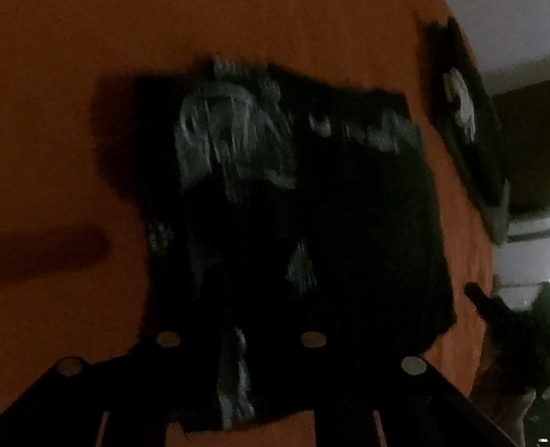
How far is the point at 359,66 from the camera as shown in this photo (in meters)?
0.287

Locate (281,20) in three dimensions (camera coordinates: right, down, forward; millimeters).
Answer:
(9, -158, 222)

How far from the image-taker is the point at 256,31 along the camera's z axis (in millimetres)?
203

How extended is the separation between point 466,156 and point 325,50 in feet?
1.095

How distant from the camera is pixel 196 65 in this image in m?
0.170

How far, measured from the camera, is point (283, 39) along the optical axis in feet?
0.725

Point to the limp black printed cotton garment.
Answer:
(296, 234)

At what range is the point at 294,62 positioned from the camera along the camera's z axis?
22.6 cm

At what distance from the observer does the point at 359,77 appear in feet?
0.931

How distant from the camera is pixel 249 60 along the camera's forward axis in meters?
0.196

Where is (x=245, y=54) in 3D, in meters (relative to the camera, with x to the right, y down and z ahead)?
(-0.018, -0.111, 0.195)

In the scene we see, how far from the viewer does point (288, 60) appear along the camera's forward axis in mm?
221
